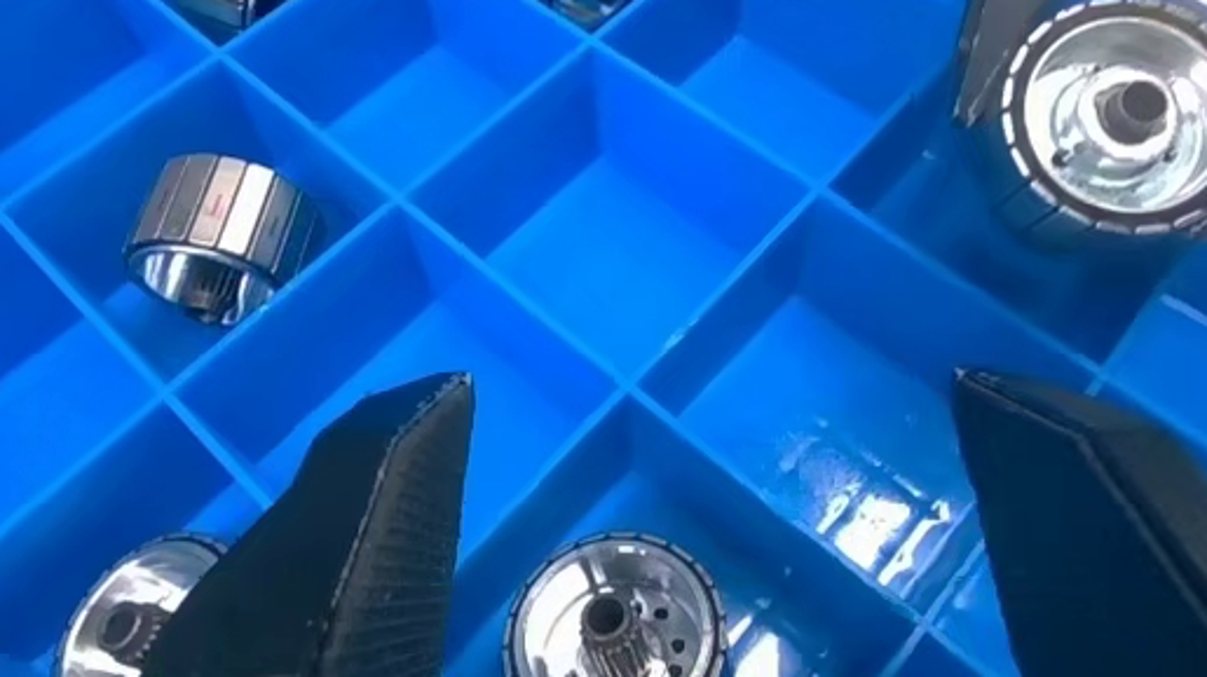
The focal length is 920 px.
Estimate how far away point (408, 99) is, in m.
0.221
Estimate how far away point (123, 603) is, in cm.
14.8
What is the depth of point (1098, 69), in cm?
13.5
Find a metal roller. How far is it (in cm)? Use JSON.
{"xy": [226, 233], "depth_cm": 17.1}
